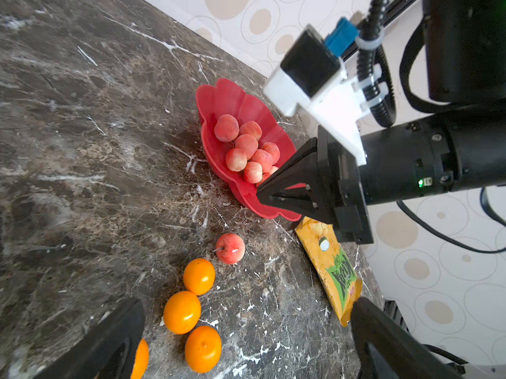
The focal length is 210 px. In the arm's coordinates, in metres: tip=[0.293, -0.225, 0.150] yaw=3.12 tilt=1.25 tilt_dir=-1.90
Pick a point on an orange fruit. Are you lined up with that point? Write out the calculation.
Orange fruit: at (203, 342)
Going straight down, the gripper lands at: (131, 335)
Offset right in the image ≈ 0.054 m
Offset up in the image ≈ -0.004 m
Image right, in the arm's axes = (cos(yaw), sin(yaw)) = (cos(3.12), sin(3.12)) = (-1.000, 0.022)
Image up, in the arm's axes = (-sin(yaw), cos(yaw)) = (-0.022, -1.000)
Move = offset right · image right + offset up · image up = 0.054 · (-1.000, 0.022) + (-0.004) · (-0.022, -1.000) = (-0.054, 0.005) m
Goal = tip + move = (0.293, -0.225) + (-0.054, 0.005) = (0.239, -0.220) m
Length of the move = √((-0.054)² + 0.005²) = 0.054 m
Lined up (within 0.02 m)? 0.054 ≥ 0.02, so no
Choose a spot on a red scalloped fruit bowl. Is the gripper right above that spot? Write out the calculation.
Red scalloped fruit bowl: at (222, 99)
Going straight down, the gripper lands at: (131, 335)
Offset right in the image ≈ 0.036 m
Offset up in the image ≈ 0.323 m
Image right, in the arm's axes = (cos(yaw), sin(yaw)) = (cos(3.12), sin(3.12)) = (-1.000, 0.022)
Image up, in the arm's axes = (-sin(yaw), cos(yaw)) = (-0.022, -1.000)
Move = offset right · image right + offset up · image up = 0.036 · (-1.000, 0.022) + 0.323 · (-0.022, -1.000) = (-0.043, -0.322) m
Goal = tip + move = (0.293, -0.225) + (-0.043, -0.322) = (0.250, -0.547) m
Length of the move = √((-0.043)² + (-0.322)²) = 0.325 m
Lined up (within 0.02 m)? 0.325 ≥ 0.02, so no
